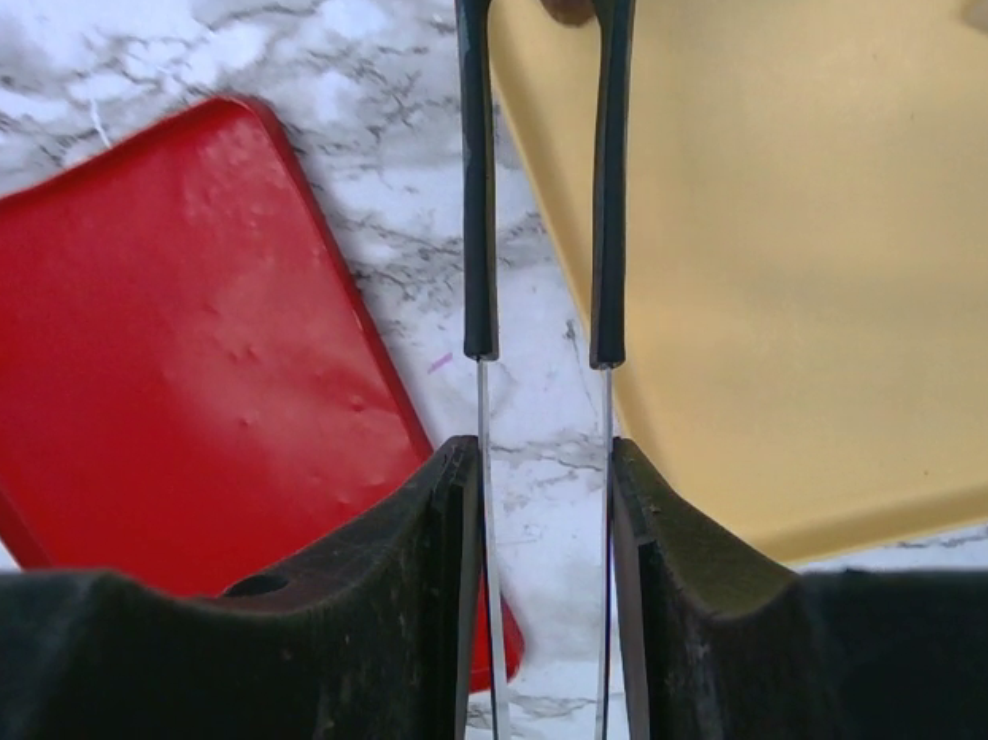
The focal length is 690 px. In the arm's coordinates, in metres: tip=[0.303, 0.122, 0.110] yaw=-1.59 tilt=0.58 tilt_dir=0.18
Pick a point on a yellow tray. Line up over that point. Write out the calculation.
Yellow tray: pixel (901, 375)
Going straight down, the gripper lands at: (591, 339)
Gap right in the image ~ 0.104 m
Gap up in the image ~ -0.013 m
Image right, in the arm's axes = (cos(yaw), sin(yaw)) = (cos(-1.59), sin(-1.59)) = (-0.019, -1.000)
Image up, in the arm's axes = (-sin(yaw), cos(yaw)) = (1.000, -0.019)
Move = gap right * image right + gap up * image up = 0.104 * (-0.019, -1.000) + (-0.013) * (1.000, -0.019) = (-0.015, -0.104) m
New position = tip + move = (0.303, 0.122) + (-0.015, -0.104) = (0.288, 0.018) m
Distance to move = sqrt((-0.015)**2 + (-0.104)**2) = 0.105 m
Lined up to begin with (within 0.02 m)? 0.105 >= 0.02, so no
